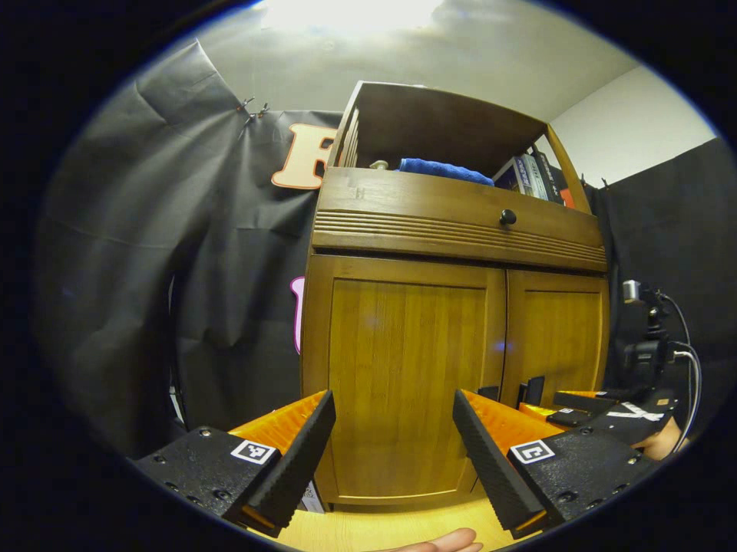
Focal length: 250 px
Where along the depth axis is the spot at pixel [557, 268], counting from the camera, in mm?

~317 millimetres

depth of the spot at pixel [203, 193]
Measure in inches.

~20.4 inches

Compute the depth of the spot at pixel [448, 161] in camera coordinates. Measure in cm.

~71.3 centimetres

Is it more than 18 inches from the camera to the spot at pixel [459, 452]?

no

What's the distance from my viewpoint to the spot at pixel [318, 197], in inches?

~12.6 inches

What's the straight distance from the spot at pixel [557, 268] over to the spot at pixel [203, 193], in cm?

~82.4 centimetres

